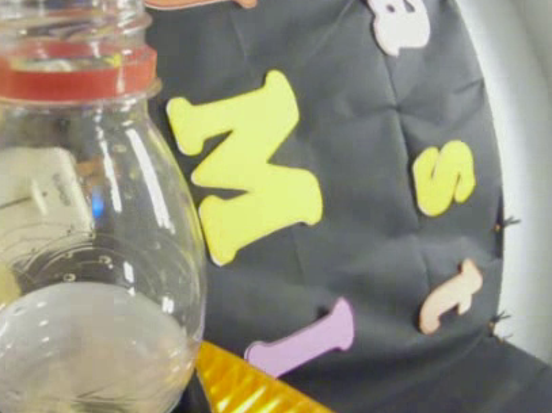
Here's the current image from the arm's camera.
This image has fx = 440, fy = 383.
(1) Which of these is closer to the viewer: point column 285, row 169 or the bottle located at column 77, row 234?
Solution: the bottle located at column 77, row 234
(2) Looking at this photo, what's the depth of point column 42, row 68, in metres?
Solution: 0.067 m
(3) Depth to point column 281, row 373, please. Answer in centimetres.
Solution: 95.1 cm
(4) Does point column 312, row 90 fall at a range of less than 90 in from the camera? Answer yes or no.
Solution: yes
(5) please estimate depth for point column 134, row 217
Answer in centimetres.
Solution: 8.4 cm
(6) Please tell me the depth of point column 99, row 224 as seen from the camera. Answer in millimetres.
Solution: 80 mm
